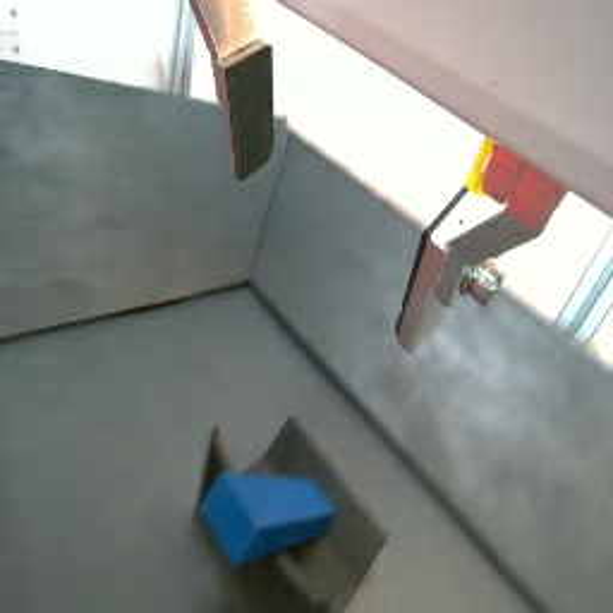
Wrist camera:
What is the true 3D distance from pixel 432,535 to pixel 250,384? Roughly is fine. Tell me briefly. About 23 cm.
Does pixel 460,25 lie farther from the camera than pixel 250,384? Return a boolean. False
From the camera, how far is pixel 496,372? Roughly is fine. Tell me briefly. Approximately 43 cm.
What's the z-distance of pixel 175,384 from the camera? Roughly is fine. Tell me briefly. Maybe 39 cm.
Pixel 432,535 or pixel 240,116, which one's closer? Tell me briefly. Pixel 240,116 is the nearer one.
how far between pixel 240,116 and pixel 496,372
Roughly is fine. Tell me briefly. Straight line: 40 cm.
